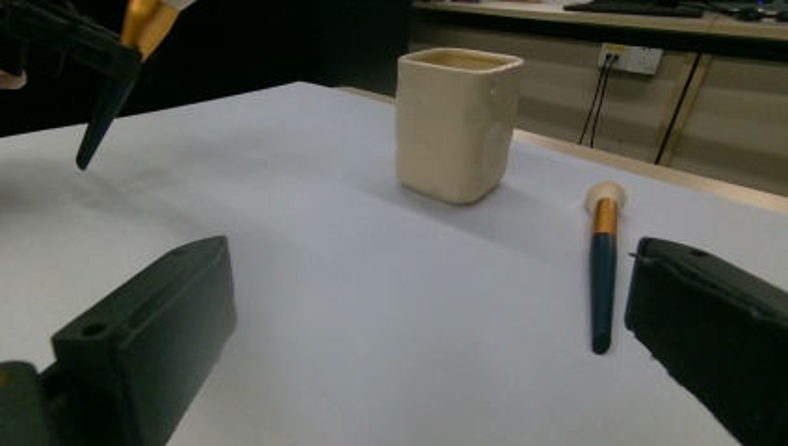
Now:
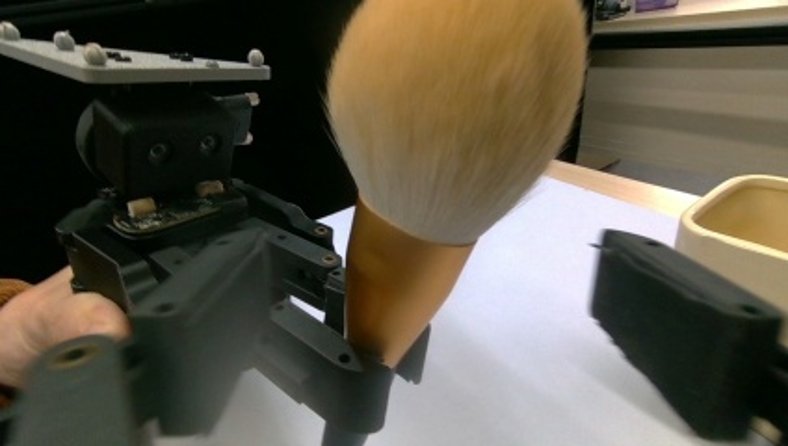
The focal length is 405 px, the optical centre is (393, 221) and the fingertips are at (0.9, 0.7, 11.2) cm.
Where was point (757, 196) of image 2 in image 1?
[448, 61]
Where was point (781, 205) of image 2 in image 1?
[461, 67]
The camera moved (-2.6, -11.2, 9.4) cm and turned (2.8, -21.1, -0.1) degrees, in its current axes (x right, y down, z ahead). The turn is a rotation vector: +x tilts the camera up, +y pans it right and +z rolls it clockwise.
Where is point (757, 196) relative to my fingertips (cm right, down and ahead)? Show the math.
In image 1: (448, 61)
Lens distortion: small
With the camera's turn undone = (448, 61) rotated by (-2.8, 21.1, 0.1) degrees = (613, 65)
Parallax in x = 613 - 757 = -144 px
Pixels from centre = 613 - 393 = 220 px
Depth = (focal length · move right - pixels from centre · move ahead) / parallax = (405 · (-2.6) - 220 · 9.4) / (-144) = (-1053 - 2068) / (-144) = -3121 / (-144) = 21.7 cm
Right of the camera ≈ 19.7 cm
Down from the camera ≈ -1.4 cm
From the fingertips = (right, down, depth) - fingertips = (19.7, -1.4, 21.7) - (0.9, 0.7, 11.2) = (18.8, -2.1, 10.5) cm
If I closed now, would that point be between the fingertips? no
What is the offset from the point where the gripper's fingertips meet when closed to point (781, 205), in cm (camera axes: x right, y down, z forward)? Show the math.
In image 1: (461, 67)
Lens distortion: small
With the camera's turn undone = (461, 67) rotated by (-2.8, 21.1, 0.1) degrees = (630, 69)
Parallax in x = 630 - 781 = -151 px
Pixels from centre = 630 - 393 = 237 px
Depth = (focal length · move right - pixels from centre · move ahead) / parallax = (405 · (-2.6) - 237 · 9.4) / (-151) = (-1053 - 2227.8) / (-151) = -3280.8 / (-151) = 21.7 cm
Right of the camera ≈ 21.0 cm
Down from the camera ≈ -0.9 cm
From the fingertips = (right, down, depth) - fingertips = (21.0, -0.9, 21.7) - (0.9, 0.7, 11.2) = (20.1, -1.6, 10.5) cm
If I closed now, would that point be between the fingertips? no
